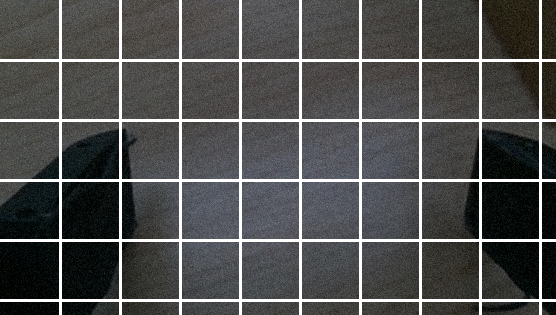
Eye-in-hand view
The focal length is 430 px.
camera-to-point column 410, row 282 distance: 4.0 inches
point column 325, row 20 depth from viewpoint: 5.3 inches
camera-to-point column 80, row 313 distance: 2.7 inches
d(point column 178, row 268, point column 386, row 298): 1.9 inches
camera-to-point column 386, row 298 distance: 4.0 inches
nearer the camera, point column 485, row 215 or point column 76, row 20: point column 485, row 215
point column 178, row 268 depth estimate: 4.0 inches
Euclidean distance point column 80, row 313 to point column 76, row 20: 3.8 inches
